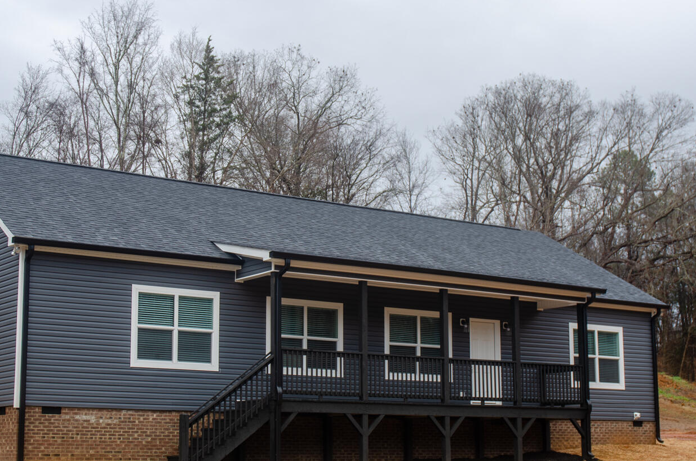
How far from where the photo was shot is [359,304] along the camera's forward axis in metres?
19.8

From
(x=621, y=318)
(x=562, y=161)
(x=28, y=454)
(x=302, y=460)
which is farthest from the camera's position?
(x=562, y=161)

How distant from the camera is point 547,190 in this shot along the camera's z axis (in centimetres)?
4554

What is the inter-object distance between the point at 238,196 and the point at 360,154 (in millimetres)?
21663

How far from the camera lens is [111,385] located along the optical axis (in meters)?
16.5

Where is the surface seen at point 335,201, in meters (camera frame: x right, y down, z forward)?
(-0.59, -1.28, 42.18)

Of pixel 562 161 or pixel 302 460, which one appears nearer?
pixel 302 460

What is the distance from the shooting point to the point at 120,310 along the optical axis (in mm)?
16758

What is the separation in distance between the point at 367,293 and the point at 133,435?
552cm

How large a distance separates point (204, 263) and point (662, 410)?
2468 cm

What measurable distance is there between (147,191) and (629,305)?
1251 cm

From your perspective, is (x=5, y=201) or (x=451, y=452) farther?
(x=451, y=452)

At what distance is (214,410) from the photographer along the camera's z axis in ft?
53.9

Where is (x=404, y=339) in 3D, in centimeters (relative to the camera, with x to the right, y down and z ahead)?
(122, 237, 2058)

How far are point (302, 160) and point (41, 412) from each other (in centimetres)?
2616

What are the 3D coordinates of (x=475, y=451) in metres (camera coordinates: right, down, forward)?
(2.84, 4.92, 21.13)

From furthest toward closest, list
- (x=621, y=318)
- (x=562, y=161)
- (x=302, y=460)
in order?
(x=562, y=161)
(x=621, y=318)
(x=302, y=460)

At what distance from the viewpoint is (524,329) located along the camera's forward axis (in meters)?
22.3

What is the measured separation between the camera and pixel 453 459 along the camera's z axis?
67.5 ft

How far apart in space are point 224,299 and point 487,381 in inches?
229

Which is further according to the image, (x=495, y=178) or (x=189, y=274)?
(x=495, y=178)

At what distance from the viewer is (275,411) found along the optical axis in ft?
53.9

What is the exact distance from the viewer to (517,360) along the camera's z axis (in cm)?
1975
